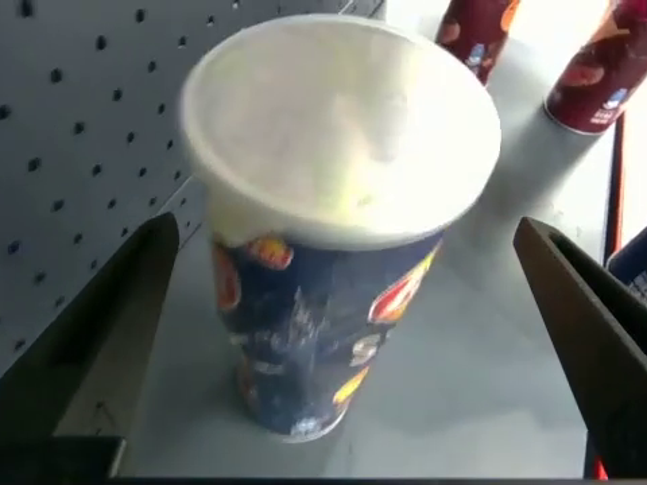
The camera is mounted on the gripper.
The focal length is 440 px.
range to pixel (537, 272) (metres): 0.117
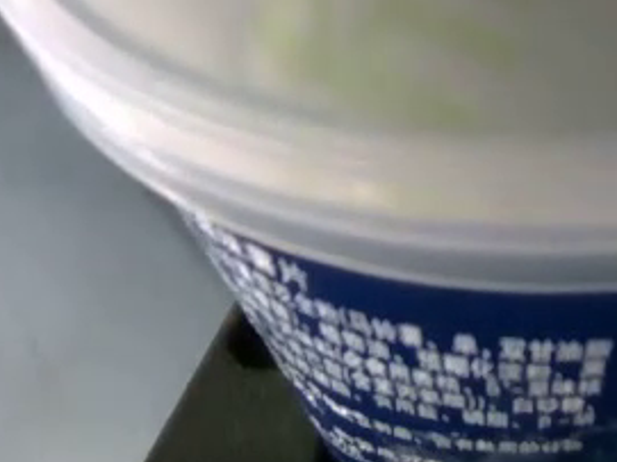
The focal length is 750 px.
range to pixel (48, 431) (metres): 0.251
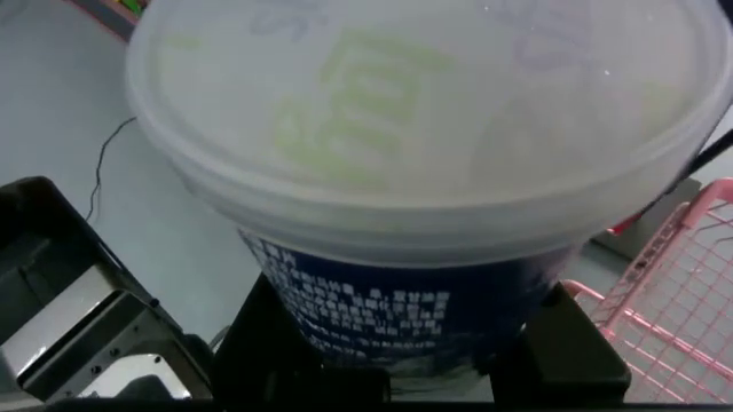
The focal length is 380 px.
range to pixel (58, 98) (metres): 1.795
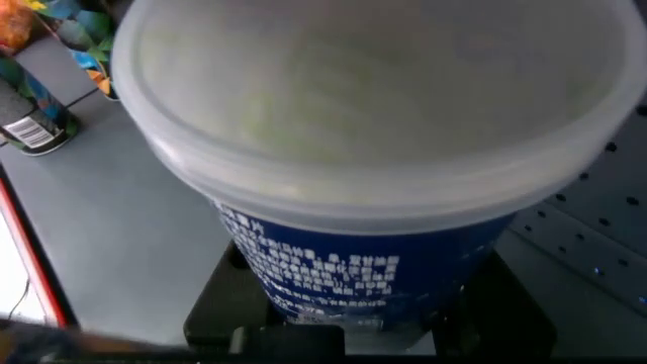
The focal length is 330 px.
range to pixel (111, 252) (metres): 0.272
